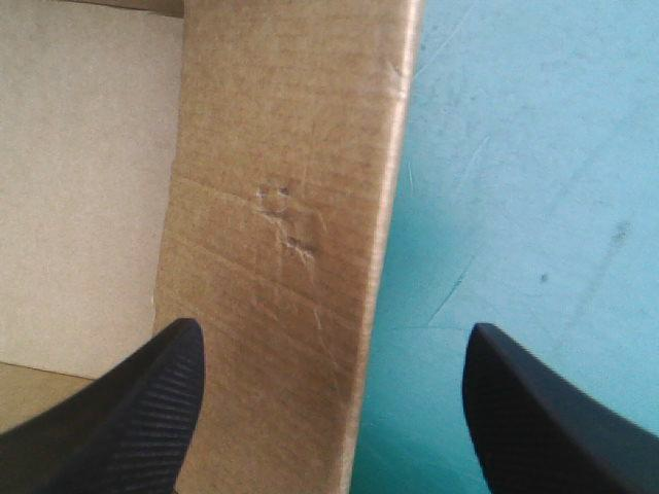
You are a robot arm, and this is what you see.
What's the sideways correction so the jaws line up with the box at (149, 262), in centimeters? Round it. 9 centimeters to the left
How far should the end effector advance along its axis to be level with the box, in centimeters? Round it. around 12 centimeters
